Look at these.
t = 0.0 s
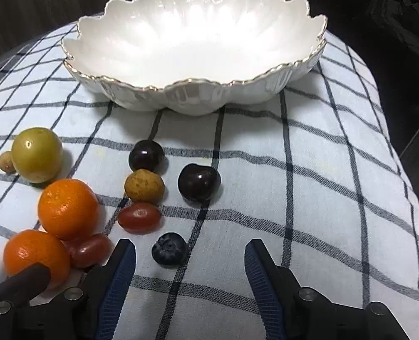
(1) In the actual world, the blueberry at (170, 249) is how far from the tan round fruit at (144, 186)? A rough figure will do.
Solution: 46 millimeters.
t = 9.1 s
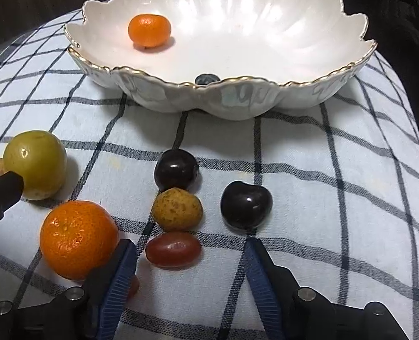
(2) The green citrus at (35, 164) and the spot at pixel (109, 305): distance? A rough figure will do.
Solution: 106 millimeters.
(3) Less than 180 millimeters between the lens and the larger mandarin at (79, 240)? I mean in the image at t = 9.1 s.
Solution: Yes.
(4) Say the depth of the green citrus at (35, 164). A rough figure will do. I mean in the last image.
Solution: 131 millimeters.
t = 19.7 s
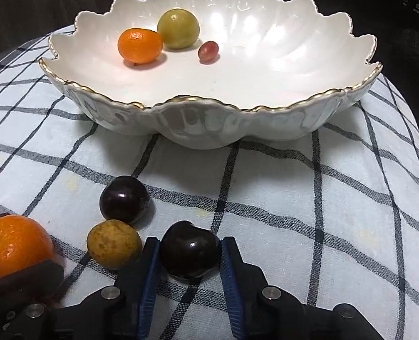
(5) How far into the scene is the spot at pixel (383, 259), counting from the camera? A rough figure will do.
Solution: 117 millimeters.
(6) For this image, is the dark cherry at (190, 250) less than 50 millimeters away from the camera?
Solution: No.
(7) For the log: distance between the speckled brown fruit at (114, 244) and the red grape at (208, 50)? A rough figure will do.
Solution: 203 millimeters.
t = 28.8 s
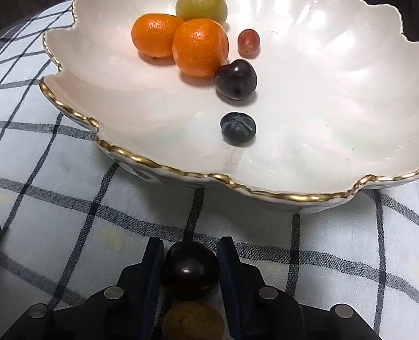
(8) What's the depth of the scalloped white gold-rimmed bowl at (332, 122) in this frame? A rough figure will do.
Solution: 164 millimeters.
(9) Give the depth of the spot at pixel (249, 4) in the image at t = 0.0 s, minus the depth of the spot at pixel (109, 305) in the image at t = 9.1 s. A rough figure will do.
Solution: 230 millimeters.
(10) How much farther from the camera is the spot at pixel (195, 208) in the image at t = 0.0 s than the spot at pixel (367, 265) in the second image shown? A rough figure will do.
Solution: 51 millimeters.
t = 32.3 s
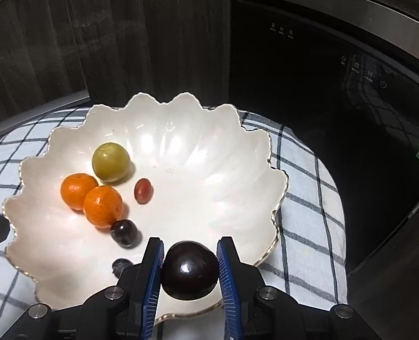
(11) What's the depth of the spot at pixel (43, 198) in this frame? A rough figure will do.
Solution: 251 millimeters.
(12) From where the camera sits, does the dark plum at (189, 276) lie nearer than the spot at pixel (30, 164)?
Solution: Yes.
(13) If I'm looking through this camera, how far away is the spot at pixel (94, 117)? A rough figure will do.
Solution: 312 millimeters.
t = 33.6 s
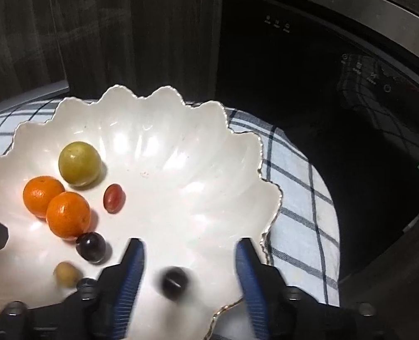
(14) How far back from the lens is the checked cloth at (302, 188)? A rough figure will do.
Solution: 281 millimeters.
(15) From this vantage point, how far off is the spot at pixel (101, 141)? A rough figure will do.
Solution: 284 millimeters.
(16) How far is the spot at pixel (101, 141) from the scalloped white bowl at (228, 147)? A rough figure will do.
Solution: 151 millimeters.
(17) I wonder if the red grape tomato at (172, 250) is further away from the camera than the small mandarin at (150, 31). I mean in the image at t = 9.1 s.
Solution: No.
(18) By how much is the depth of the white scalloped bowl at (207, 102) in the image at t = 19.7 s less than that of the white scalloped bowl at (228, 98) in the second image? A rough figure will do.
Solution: 34 millimeters.
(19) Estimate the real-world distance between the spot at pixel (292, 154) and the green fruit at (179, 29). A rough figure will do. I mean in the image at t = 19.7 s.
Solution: 179 millimeters.
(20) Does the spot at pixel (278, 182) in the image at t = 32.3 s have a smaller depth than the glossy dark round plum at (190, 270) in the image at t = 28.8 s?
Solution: No.
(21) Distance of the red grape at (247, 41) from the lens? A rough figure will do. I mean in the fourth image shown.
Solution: 191 millimeters.
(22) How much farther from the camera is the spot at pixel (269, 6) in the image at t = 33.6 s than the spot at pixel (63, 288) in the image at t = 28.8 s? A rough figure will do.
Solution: 301 millimeters.
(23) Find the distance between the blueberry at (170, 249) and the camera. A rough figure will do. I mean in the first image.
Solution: 149 millimeters.
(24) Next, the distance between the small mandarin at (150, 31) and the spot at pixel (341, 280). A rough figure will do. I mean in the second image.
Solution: 265 millimeters.
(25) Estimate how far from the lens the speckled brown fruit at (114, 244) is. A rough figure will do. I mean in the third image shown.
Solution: 109 millimeters.
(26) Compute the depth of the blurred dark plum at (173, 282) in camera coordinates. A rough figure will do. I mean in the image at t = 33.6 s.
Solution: 193 millimeters.
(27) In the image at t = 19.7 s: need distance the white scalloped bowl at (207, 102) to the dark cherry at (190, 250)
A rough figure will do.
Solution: 62 millimeters.
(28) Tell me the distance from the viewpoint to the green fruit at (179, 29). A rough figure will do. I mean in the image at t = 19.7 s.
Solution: 243 millimeters.
